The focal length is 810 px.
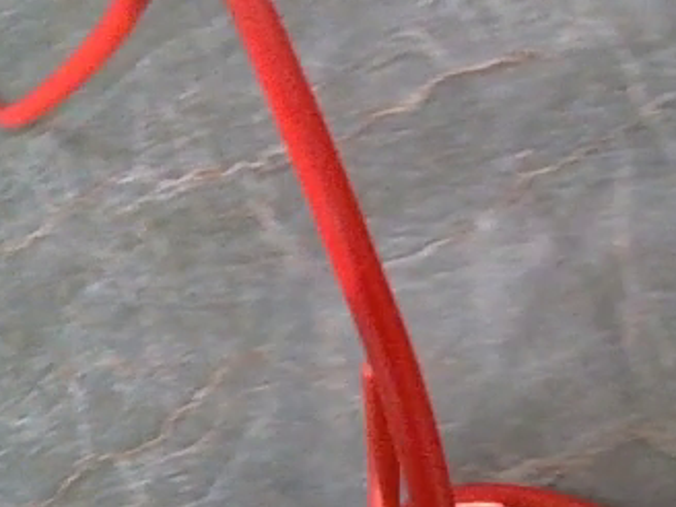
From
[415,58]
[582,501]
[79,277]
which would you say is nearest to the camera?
[582,501]

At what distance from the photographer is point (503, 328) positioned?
0.325 ft

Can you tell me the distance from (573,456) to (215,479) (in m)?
0.053

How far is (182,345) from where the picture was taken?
124 mm

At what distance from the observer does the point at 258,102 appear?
0.407 feet

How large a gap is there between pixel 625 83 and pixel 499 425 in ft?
0.147

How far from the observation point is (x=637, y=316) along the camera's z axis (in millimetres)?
91

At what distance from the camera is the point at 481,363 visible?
0.100m

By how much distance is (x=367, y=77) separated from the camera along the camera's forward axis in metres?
0.115

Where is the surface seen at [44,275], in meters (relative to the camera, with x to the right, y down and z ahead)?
(-0.047, 0.004, 0.140)

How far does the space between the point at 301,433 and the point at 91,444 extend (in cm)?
3.8

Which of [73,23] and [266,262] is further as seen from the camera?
[73,23]

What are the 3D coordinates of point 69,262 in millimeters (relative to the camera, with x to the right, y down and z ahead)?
(-42, 2, 138)

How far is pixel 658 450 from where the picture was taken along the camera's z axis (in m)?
0.087

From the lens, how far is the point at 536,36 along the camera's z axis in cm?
10.3

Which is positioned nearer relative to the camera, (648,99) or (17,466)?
(648,99)

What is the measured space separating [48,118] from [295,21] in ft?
0.159
